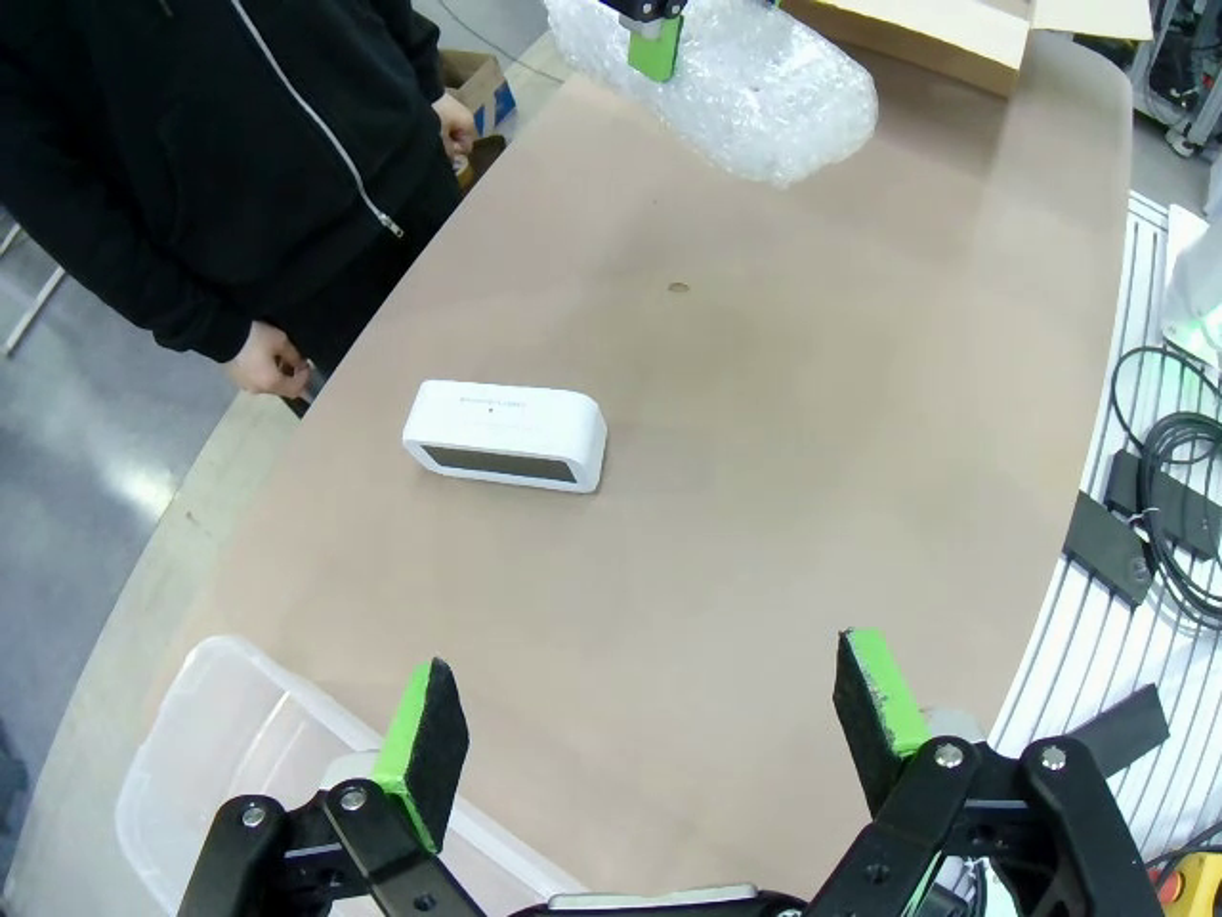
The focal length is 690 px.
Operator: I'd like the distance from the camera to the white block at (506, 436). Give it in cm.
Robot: From where the picture was taken, the white block at (506, 436) is about 45.0 centimetres away.
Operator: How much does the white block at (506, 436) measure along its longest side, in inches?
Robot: The overall length of the white block at (506, 436) works out to 5.5 inches.
